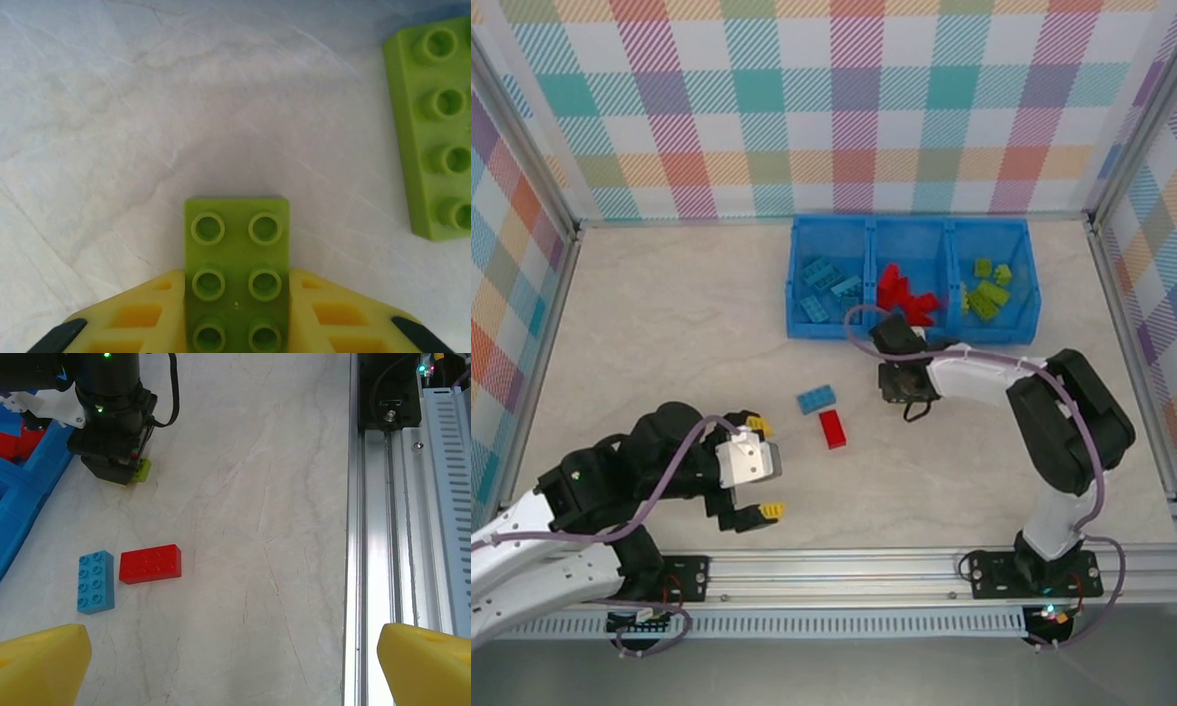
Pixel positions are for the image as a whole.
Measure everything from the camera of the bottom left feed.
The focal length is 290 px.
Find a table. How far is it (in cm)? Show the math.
Pixel: (242, 462)
Endpoints: (31, 529), (345, 529)
Size in pixels = 345 - 31 = 314 px
True size ≈ 39.2 cm
Distance = focal length · true size / size in pixels = 290 · 39.2 / 314 = 36.2 cm
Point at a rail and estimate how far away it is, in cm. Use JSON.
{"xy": [411, 537], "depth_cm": 29.0}
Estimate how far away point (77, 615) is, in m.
0.315
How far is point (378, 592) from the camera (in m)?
0.273
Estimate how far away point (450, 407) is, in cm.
35.3
